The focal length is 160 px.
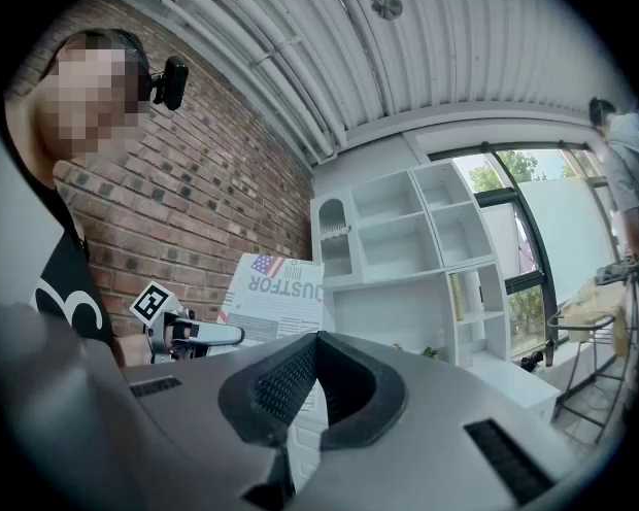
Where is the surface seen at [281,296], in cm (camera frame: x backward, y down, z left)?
(-25.6, 6.9, 6.4)

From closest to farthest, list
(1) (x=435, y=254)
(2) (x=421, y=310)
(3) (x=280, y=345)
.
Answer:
(3) (x=280, y=345) → (1) (x=435, y=254) → (2) (x=421, y=310)

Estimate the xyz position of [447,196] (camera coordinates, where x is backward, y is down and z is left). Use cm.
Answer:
(-88.9, -42.0, -91.1)

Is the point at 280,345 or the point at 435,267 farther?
the point at 435,267

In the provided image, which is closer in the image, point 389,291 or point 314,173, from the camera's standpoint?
point 389,291

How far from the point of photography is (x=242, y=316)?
0.728 feet

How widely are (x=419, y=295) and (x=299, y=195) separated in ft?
3.806

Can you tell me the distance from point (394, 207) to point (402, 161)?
59.6cm

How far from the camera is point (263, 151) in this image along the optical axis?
0.886 metres

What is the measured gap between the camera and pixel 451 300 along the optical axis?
0.576m

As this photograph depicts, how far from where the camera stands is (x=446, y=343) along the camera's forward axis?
0.646 meters

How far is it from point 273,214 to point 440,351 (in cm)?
130.2

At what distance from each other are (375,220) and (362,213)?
4.79 inches

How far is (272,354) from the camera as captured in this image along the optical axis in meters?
0.074

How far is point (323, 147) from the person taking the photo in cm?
123.9

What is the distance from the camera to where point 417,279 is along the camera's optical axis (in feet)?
2.710

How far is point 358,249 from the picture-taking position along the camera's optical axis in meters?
0.838

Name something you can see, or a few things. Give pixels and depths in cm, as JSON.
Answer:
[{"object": "book", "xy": [277, 295], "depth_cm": 25.5}]
